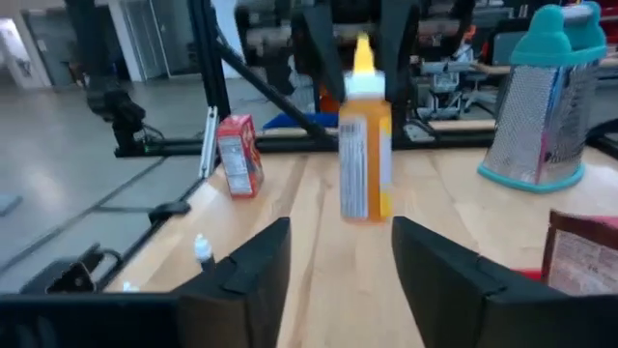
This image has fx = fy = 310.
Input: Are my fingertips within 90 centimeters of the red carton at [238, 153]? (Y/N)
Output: Y.
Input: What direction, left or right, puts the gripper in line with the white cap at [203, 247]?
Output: left
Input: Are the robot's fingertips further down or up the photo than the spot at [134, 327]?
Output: Up.
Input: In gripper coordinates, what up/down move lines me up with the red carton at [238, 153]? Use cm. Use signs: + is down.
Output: 8.0
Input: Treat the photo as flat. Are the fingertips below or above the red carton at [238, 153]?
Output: Below.
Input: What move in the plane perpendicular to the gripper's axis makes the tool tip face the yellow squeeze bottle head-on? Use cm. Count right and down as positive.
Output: (2.5, -0.2)
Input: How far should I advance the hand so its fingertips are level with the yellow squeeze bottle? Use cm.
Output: 9.6
